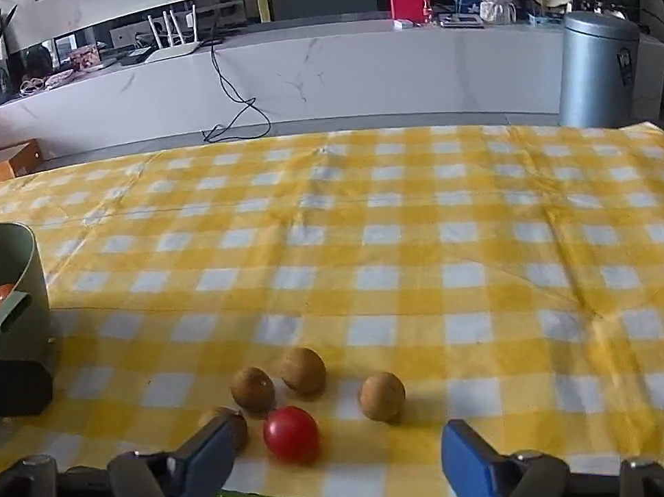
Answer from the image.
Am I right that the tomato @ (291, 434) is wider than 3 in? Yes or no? no
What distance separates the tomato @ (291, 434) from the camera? roughly 25.4 cm
